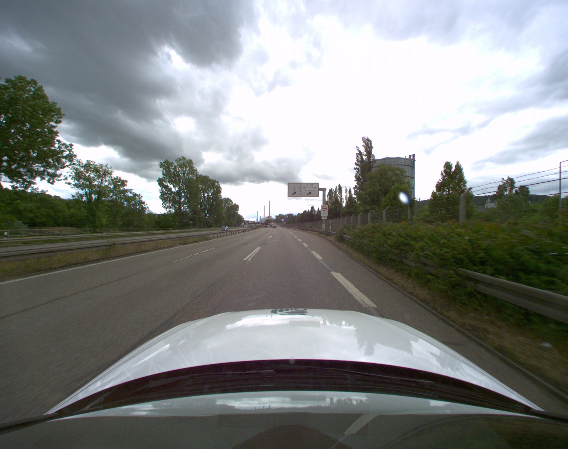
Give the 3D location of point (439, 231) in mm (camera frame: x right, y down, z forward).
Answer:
(3312, 151, 4683)

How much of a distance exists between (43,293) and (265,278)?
211 inches

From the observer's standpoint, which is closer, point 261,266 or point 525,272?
point 525,272

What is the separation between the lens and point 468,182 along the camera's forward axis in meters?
14.8

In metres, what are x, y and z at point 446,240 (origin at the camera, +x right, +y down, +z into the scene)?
(3.12, 0.31, 4.23)

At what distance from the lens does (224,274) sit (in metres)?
7.08

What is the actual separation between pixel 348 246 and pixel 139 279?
1041cm

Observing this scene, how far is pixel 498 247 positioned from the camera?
323 centimetres

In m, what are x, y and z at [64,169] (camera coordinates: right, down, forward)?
(-29.81, -7.37, 30.46)

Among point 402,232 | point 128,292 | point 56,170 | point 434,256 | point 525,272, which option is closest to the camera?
point 525,272

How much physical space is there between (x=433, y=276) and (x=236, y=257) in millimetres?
8514

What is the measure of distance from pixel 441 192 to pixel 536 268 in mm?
15251

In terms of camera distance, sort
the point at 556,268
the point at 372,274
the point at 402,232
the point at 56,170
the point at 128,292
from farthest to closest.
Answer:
the point at 56,170
the point at 372,274
the point at 402,232
the point at 128,292
the point at 556,268

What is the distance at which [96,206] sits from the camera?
39.6 metres

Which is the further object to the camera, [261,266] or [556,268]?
[261,266]

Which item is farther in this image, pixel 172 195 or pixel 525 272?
pixel 172 195

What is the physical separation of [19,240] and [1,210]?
582 inches

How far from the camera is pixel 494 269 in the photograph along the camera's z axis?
130 inches

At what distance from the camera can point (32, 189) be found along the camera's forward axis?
89.6ft

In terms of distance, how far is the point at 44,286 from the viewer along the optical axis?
20.0 feet

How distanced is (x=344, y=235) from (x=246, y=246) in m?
7.15

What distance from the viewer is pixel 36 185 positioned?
27929 millimetres

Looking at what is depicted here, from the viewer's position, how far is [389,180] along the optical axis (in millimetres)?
46848
